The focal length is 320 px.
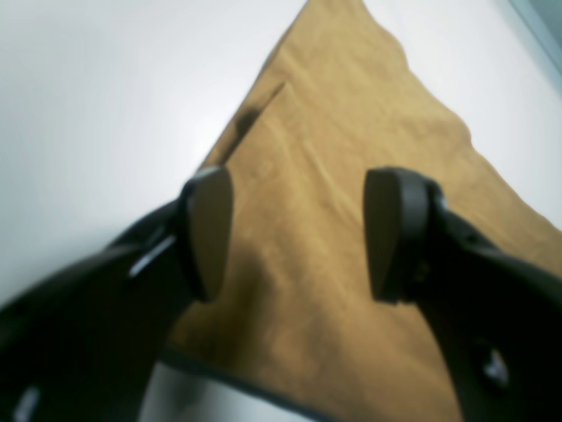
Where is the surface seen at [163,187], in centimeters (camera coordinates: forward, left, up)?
(14.7, 5.2, 1.0)

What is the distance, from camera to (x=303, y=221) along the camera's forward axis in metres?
0.180

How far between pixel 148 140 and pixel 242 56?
76 mm

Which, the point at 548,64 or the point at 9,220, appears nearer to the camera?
the point at 9,220

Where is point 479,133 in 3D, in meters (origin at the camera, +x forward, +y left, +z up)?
(0.302, -0.197, 0.077)

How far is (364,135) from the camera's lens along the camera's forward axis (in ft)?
0.731

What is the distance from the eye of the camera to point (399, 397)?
0.609ft

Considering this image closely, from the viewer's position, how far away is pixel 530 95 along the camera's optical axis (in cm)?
38.5

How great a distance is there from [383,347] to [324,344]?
46 mm

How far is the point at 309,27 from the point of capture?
0.721ft

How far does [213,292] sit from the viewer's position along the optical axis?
0.098 meters

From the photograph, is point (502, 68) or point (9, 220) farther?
point (502, 68)

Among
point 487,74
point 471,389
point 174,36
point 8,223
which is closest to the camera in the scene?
point 471,389

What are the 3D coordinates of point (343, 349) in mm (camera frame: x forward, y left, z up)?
(175, -35, -77)

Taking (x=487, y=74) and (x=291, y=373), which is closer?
(x=291, y=373)

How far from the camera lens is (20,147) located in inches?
4.98

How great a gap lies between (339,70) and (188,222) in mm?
187

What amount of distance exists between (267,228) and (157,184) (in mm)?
57

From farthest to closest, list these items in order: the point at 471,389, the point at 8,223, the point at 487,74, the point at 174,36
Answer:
the point at 487,74
the point at 174,36
the point at 8,223
the point at 471,389

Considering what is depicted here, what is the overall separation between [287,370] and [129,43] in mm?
174

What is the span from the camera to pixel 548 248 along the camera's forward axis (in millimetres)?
326

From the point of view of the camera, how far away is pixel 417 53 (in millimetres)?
282

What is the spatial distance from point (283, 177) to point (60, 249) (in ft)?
0.348
